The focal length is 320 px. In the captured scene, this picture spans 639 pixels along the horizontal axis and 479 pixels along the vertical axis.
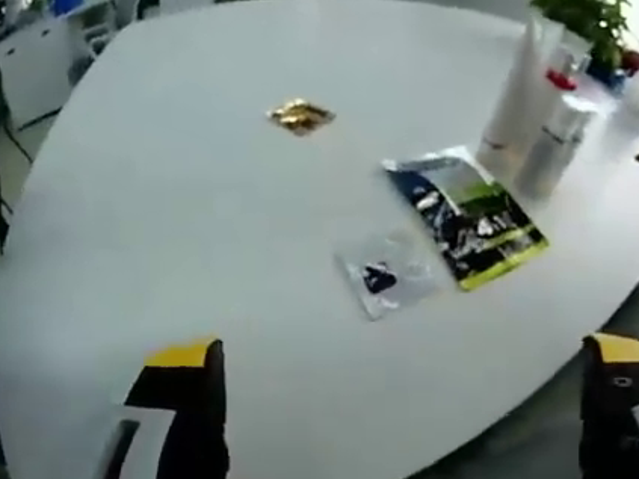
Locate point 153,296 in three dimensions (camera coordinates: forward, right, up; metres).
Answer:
(0.231, -0.136, -0.048)

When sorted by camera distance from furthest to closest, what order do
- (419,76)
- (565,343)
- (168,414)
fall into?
(419,76), (565,343), (168,414)

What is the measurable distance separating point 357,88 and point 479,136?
19.3 cm

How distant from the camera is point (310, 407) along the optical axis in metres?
0.188

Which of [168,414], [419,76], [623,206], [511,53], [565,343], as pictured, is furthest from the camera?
[511,53]

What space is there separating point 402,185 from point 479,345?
170 millimetres

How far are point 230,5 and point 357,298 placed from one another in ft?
3.319

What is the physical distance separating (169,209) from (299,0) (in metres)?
0.912

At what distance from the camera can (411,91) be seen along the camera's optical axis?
1.439 feet

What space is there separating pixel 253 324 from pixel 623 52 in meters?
1.170

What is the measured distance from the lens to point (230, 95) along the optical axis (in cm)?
41.3

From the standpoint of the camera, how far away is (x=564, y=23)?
22.28 inches

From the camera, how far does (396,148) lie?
0.346 meters

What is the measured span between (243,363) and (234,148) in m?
0.230

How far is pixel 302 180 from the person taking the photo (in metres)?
0.310

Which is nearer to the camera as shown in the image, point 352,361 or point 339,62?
point 352,361

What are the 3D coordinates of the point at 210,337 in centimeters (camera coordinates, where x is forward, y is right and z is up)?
(21.5, -8.1, -7.1)

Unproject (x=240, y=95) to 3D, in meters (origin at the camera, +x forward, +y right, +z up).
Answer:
(0.412, -0.119, 0.196)

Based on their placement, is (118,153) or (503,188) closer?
(503,188)

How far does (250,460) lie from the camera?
0.165 metres

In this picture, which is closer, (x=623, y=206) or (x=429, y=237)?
(x=429, y=237)

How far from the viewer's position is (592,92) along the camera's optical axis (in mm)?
579

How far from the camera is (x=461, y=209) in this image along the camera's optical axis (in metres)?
0.284
